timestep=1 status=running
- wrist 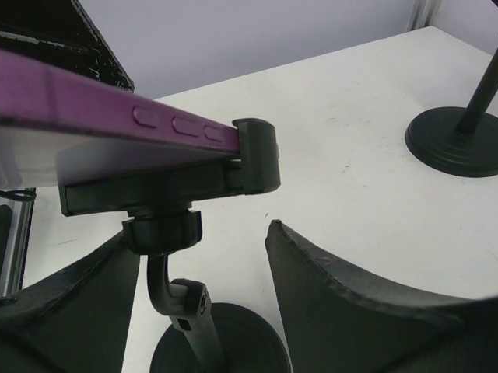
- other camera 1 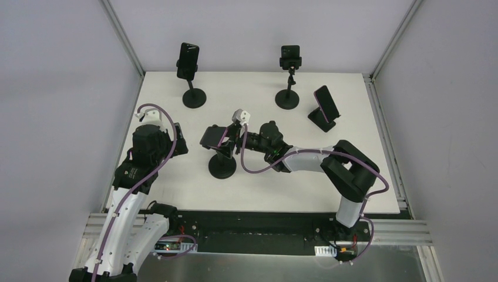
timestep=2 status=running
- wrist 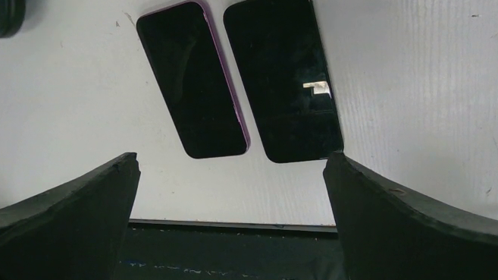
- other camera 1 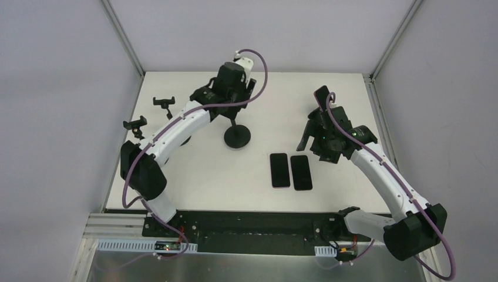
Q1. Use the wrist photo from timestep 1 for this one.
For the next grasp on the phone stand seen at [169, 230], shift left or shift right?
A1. Left

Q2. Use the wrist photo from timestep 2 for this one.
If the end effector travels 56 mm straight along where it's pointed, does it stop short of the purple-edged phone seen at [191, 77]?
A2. Yep

